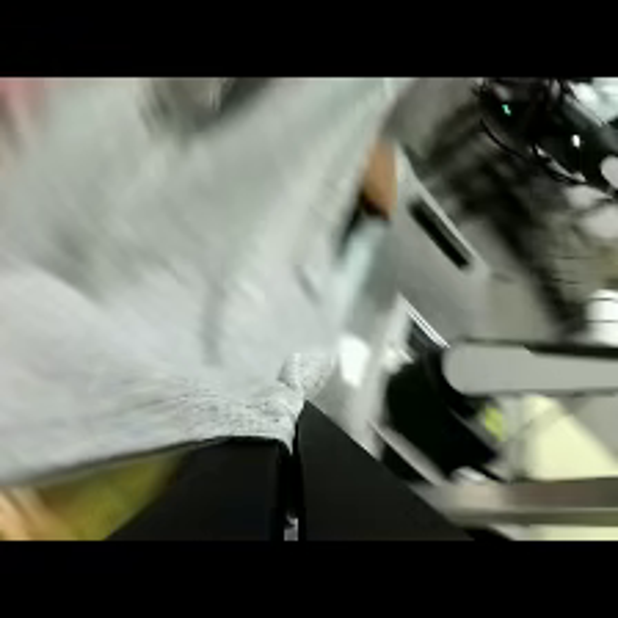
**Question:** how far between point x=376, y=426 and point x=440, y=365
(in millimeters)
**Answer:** About 99 mm

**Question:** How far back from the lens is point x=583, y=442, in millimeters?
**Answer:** About 1028 mm

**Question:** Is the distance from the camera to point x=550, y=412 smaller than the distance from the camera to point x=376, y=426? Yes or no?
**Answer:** No

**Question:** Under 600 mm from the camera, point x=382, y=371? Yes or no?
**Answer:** No

